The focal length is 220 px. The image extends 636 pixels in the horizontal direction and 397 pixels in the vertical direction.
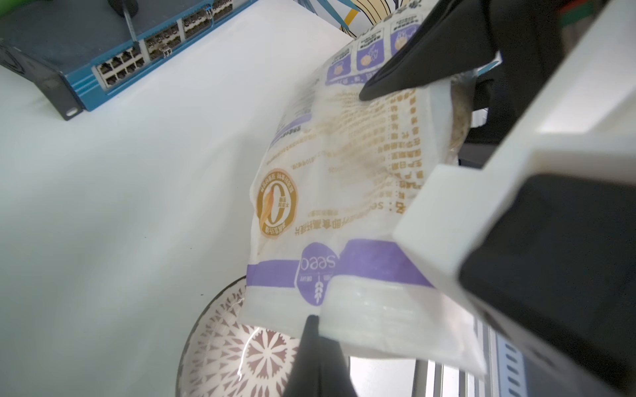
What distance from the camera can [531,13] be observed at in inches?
2.49

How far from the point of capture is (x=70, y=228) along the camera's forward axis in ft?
0.648

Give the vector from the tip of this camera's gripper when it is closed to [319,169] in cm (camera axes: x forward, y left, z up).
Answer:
(3.1, -0.1, 6.5)

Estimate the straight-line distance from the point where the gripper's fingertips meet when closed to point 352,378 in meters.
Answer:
0.166

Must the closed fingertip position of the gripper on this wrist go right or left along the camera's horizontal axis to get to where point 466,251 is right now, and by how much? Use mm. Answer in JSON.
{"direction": "right", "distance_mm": 31}

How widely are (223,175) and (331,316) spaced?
0.224 meters

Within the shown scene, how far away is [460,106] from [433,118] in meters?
0.016

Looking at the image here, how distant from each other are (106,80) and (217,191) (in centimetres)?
17.7

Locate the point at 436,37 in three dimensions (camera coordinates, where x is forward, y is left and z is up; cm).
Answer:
(8.3, -4.4, 5.6)

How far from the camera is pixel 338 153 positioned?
4.86 inches

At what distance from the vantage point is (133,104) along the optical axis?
0.885 ft

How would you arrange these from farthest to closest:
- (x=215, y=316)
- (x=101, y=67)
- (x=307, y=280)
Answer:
(x=101, y=67)
(x=215, y=316)
(x=307, y=280)

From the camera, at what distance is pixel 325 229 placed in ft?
0.362

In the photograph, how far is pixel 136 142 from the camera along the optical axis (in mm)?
250

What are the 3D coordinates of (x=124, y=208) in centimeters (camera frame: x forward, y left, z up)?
(21.7, 18.9, -1.0)

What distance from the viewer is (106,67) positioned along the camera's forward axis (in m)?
0.252

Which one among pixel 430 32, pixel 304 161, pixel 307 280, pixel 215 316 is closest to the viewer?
pixel 430 32

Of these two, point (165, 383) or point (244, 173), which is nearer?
point (165, 383)

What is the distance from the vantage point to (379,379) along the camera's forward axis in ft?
0.714

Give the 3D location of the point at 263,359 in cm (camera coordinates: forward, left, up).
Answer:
(18.8, 4.5, -12.8)

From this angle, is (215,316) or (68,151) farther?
(68,151)

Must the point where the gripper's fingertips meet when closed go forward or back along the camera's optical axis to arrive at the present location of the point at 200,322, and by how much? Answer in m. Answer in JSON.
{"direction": "forward", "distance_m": 0.052}

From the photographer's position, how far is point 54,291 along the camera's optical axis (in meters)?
0.177

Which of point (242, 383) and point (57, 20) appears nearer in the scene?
point (242, 383)

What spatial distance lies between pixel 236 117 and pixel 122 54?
0.135m

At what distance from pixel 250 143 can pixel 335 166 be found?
0.679 feet

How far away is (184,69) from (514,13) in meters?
0.374
